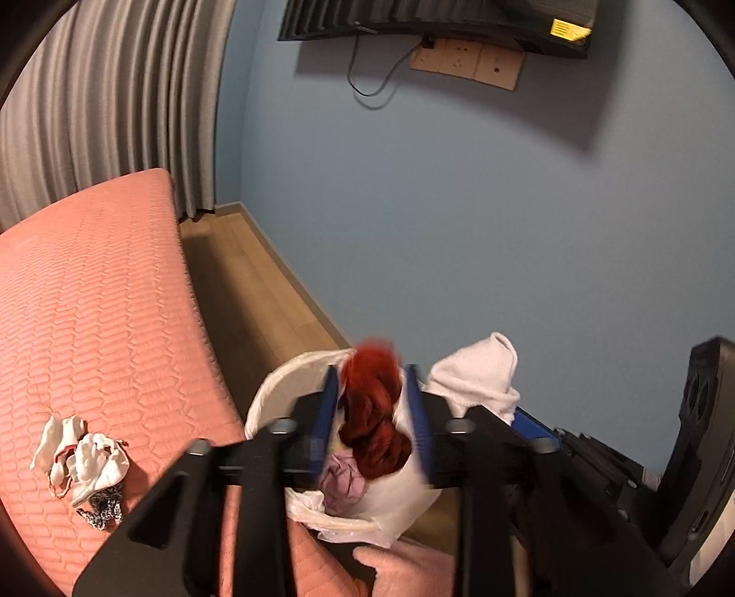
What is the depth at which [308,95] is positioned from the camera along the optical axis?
0.752 m

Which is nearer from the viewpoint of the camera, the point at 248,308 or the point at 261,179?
the point at 248,308

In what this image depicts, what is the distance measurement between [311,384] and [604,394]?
1.743ft

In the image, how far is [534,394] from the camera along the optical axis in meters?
0.508

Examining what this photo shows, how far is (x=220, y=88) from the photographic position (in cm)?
102.4

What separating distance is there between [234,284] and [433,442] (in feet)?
4.114

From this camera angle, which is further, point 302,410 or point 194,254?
point 194,254

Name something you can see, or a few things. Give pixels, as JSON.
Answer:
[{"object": "fuzzy red cloth", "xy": [372, 408]}, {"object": "big pink bed", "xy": [92, 312]}]

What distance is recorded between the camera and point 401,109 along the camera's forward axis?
53.0 centimetres

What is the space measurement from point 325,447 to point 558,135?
1.639ft

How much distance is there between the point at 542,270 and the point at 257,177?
1.322 m

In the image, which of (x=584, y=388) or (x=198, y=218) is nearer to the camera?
(x=584, y=388)

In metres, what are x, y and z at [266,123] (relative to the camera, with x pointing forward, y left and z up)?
(1.030, 0.484, 0.798)

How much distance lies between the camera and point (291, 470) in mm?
66

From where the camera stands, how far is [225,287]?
113.0cm

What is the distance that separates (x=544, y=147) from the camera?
1.146ft

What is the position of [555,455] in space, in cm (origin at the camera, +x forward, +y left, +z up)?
(6.3, -5.6, -4.8)

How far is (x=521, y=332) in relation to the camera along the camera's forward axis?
50.0 centimetres
